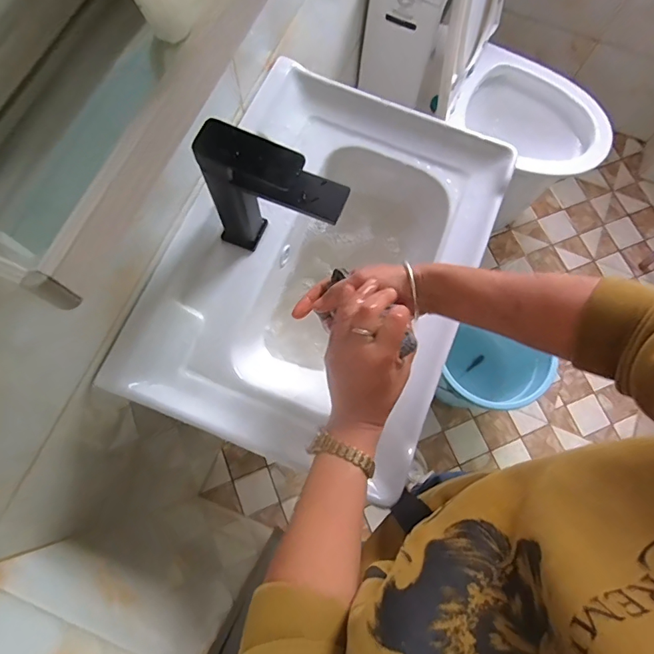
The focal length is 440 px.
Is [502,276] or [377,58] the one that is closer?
[502,276]

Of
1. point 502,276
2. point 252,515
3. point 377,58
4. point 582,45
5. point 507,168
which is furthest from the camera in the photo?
point 582,45

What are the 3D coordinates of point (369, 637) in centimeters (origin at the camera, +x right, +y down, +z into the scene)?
(2.3, 16.5, 23.6)

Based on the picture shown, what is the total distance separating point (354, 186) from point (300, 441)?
0.365m

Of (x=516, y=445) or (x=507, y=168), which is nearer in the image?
(x=507, y=168)

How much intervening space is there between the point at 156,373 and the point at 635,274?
1.603m

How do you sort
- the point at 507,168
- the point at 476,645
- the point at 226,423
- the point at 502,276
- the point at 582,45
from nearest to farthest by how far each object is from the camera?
the point at 476,645, the point at 502,276, the point at 226,423, the point at 507,168, the point at 582,45

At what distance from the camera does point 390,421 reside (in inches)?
20.76

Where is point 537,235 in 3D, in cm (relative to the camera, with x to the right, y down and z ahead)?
(74.0, -32.1, 156.2)

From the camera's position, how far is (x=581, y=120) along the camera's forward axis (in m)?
1.233

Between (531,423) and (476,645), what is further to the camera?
(531,423)

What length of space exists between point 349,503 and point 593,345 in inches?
9.50

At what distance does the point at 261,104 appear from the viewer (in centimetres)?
60.4

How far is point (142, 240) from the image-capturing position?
1.712ft

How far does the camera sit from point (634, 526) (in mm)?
207

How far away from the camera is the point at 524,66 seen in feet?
4.069

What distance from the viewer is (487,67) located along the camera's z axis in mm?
1285

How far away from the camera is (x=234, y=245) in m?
0.586

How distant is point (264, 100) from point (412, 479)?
3.283 feet

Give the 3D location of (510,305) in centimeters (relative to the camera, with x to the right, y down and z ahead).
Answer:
(16.5, -1.9, 39.9)

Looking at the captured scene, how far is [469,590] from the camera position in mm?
255

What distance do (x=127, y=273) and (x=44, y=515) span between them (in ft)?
0.952

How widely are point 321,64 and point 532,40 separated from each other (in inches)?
43.53
